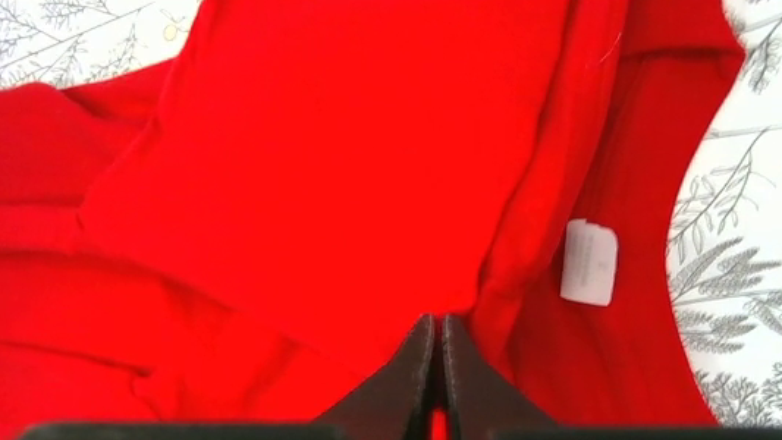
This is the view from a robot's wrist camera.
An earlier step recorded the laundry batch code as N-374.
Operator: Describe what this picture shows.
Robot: A crumpled red cloth item with a small white tag lies on a white surface printed with thin leafy branches, with a dark gripper at the bottom edge.
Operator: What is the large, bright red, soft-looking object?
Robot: It is a piece of red fabric that looks like a garment.
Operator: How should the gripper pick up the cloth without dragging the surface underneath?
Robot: Pinch a raised fold of the cloth gently and lift it straight up before moving it.
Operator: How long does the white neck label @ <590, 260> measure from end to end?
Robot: 2.7 centimeters
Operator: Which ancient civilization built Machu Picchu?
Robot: Machu Picchu was built by the Inca.
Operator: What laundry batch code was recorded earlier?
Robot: The recorded laundry batch code was N-374.
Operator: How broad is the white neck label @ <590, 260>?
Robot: 1.7 centimeters
